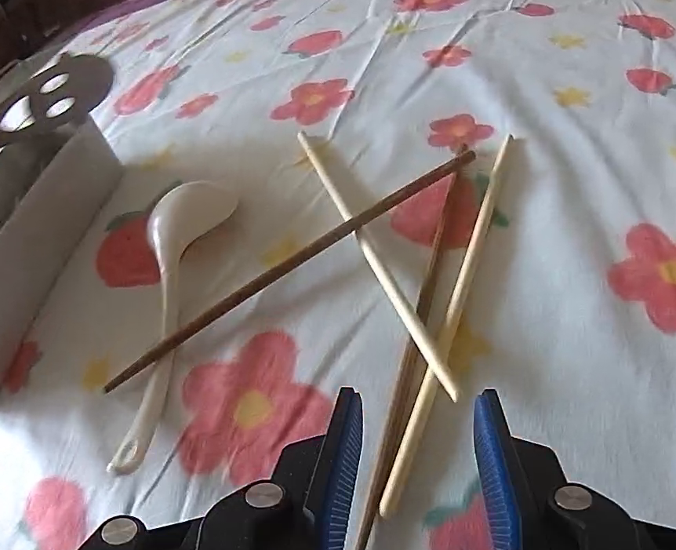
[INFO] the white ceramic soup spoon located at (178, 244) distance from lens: 23.8cm
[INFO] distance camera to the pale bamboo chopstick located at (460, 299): 18.5cm
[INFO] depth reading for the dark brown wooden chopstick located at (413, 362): 17.7cm
